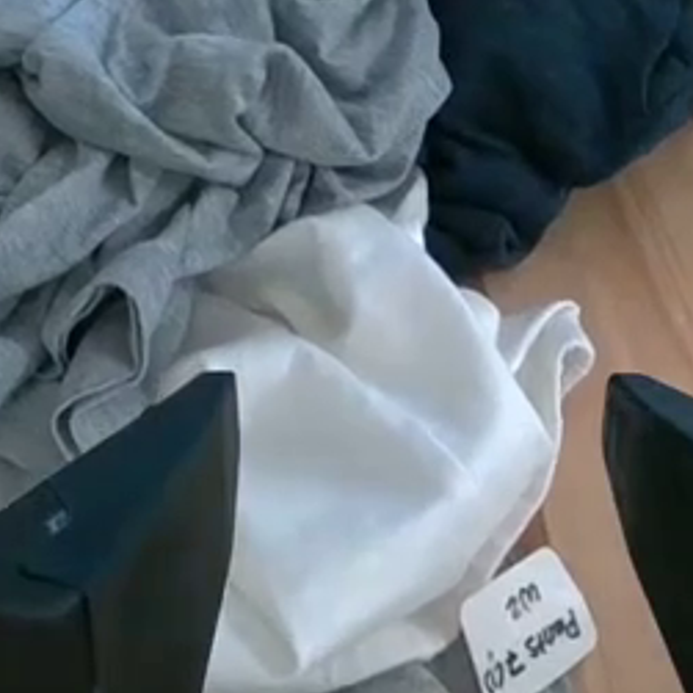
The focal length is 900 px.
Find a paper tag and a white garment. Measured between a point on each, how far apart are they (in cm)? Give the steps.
Paper tag: at (531, 639), depth ≈ 27.4 cm
White garment: at (340, 421), depth ≈ 25.0 cm
Offset in the image plane ≈ 9.2 cm
Depth offset = 27.4 − 25.0 = 2.4 cm
Distance = √(offset in the image plane² + depth offset²) = √(9.2² + 2.4²) = 9.5 cm
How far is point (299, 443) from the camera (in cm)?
25.0
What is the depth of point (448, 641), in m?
0.260
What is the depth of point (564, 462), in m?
0.322
